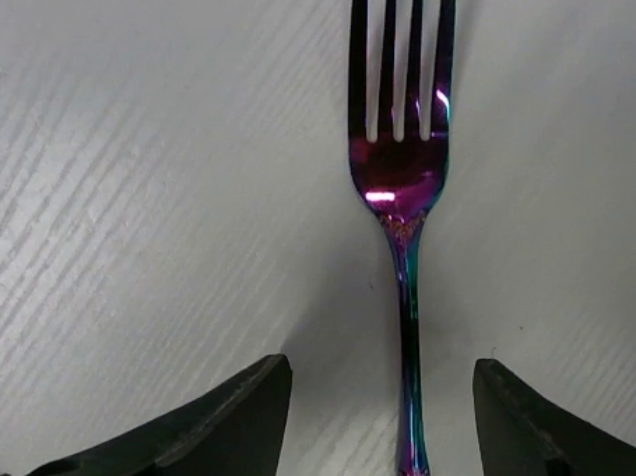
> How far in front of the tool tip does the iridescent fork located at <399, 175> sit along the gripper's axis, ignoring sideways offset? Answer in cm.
3.4 centimeters
